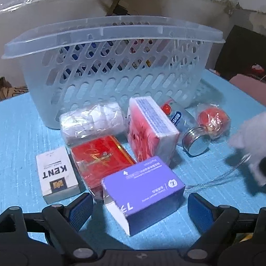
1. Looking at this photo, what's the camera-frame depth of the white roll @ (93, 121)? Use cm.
about 20.3 cm
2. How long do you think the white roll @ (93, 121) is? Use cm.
about 7.0 cm
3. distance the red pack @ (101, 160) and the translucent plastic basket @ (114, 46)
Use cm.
about 12.1 cm
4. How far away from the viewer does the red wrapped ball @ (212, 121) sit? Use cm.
about 23.4 cm
